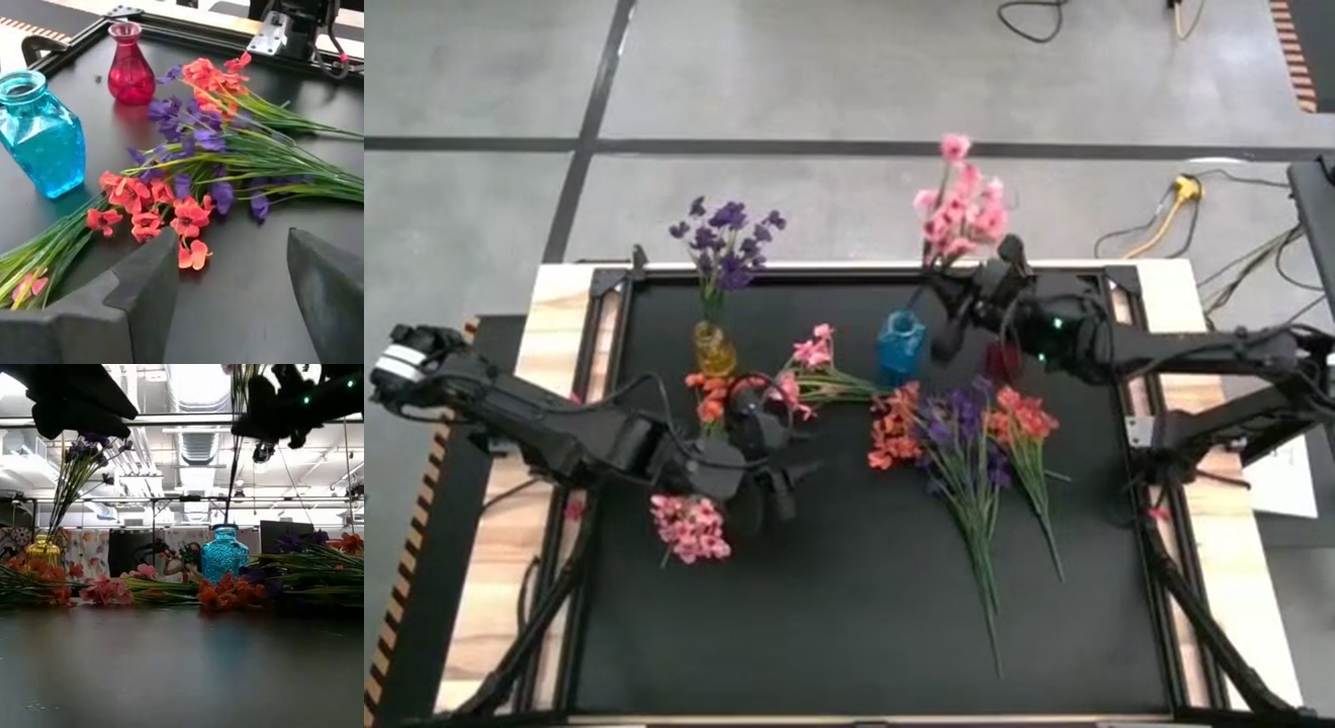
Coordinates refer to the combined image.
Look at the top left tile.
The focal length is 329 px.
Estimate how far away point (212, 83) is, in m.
0.399
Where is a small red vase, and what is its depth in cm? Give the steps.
Pixel: (130, 69)
Edges: (131, 22), (131, 105)
Size in pixels = 105 - 22 = 83 px
Physical size ≈ 11.0 cm
Depth = focal length * physical size / size in pixels = 329 * 11.0 / 83 = 43.6 cm
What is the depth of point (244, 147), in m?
0.359
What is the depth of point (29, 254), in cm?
29.1
